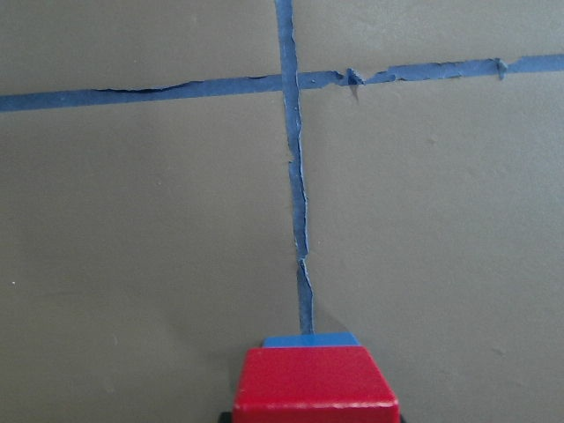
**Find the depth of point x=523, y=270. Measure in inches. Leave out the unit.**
9.3

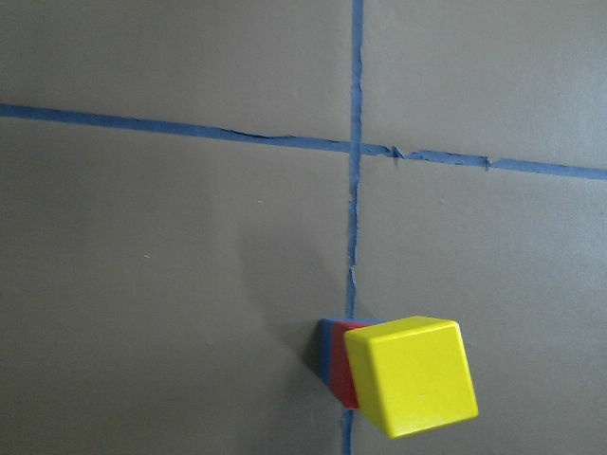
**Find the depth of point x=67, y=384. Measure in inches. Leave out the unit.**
12.8

